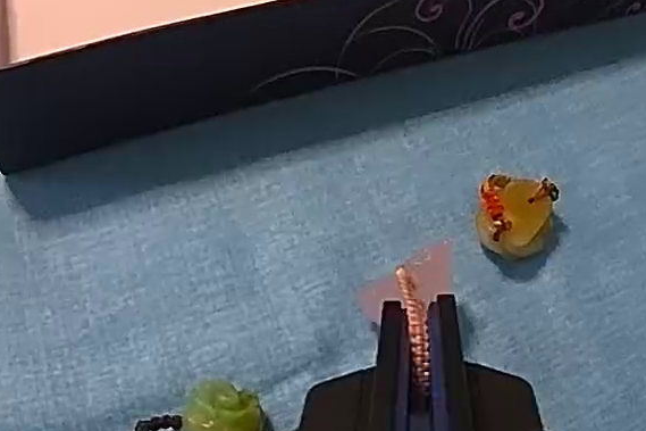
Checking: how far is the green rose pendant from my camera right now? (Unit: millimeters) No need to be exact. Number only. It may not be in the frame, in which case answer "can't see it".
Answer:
113
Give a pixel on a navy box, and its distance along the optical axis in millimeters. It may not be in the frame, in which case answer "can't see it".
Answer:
(405, 57), 184 millimetres
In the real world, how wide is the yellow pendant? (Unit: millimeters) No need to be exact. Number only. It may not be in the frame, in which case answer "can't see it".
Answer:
18
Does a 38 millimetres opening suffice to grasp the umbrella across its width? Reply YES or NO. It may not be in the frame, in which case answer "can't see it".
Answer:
can't see it
